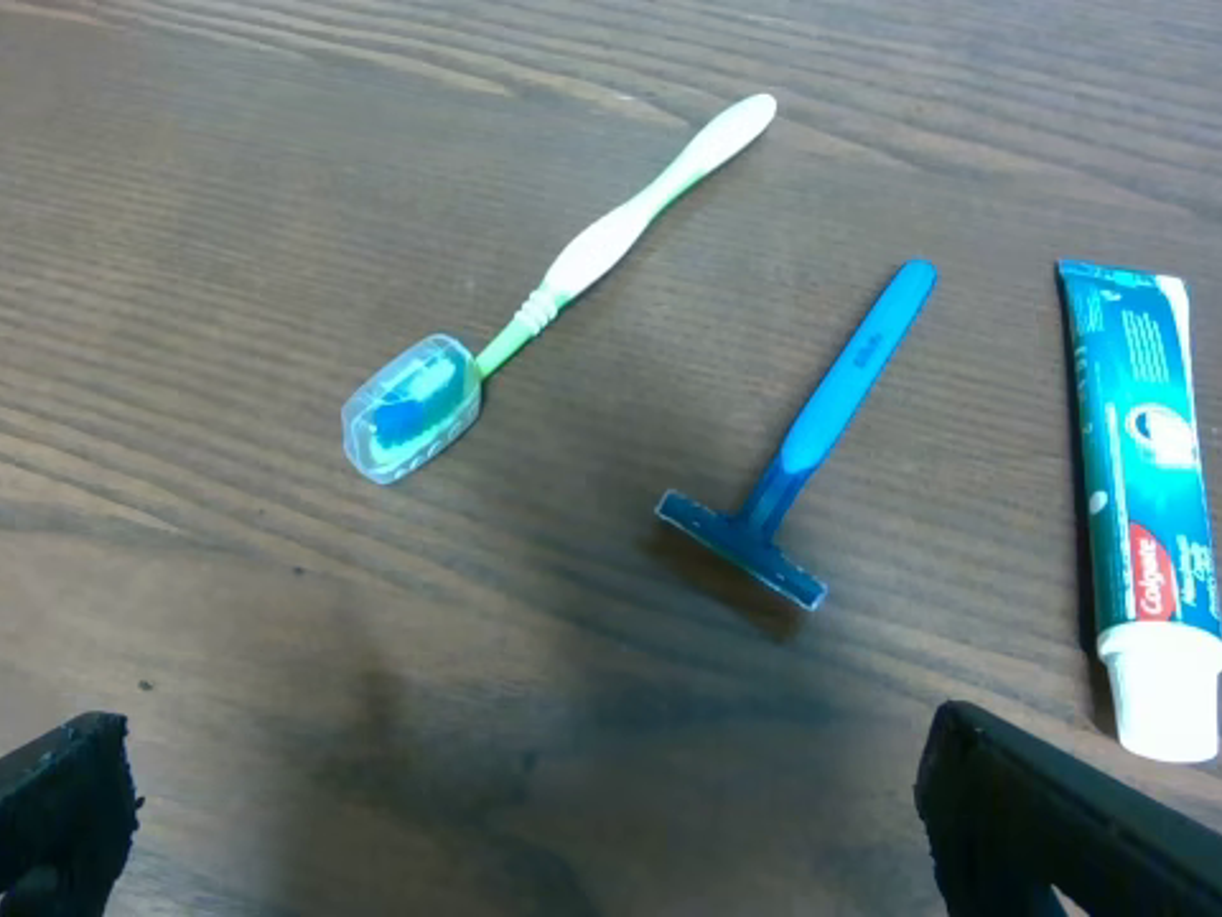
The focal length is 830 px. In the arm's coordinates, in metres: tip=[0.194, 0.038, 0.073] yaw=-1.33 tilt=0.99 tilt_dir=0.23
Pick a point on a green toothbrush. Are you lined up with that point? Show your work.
Green toothbrush: at (411, 408)
Where the gripper would land if it went straight down: (495, 839)
Gap right in the image: about -0.022 m
Gap up in the image: about 0.091 m
Image right, in the arm's axes = (cos(yaw), sin(yaw)) = (cos(-1.33), sin(-1.33)) = (0.238, -0.971)
Image up, in the arm's axes = (-sin(yaw), cos(yaw)) = (0.971, 0.238)
Move = gap right * image right + gap up * image up = -0.022 * (0.238, -0.971) + 0.091 * (0.971, 0.238) = (0.083, 0.043) m
New position = tip + move = (0.194, 0.038) + (0.083, 0.043) = (0.277, 0.081) m
Length of the move = sqrt(0.083^2 + 0.043^2) = 0.093 m
Lined up (within 0.02 m)? 0.093 >= 0.02, so no
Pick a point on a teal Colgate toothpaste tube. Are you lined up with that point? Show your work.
Teal Colgate toothpaste tube: at (1162, 650)
Where the gripper would land if it went straight down: (495, 839)
Gap right in the image: about 0.137 m
Gap up in the image: about 0.034 m
Image right, in the arm's axes = (cos(yaw), sin(yaw)) = (cos(-1.33), sin(-1.33)) = (0.238, -0.971)
Image up, in the arm's axes = (-sin(yaw), cos(yaw)) = (0.971, 0.238)
Move = gap right * image right + gap up * image up = 0.137 * (0.238, -0.971) + 0.034 * (0.971, 0.238) = (0.066, -0.125) m
New position = tip + move = (0.194, 0.038) + (0.066, -0.125) = (0.260, -0.087) m
Length of the move = sqrt(0.066^2 + (-0.125)^2) = 0.141 m
Lined up (within 0.02 m)? 0.141 >= 0.02, so no
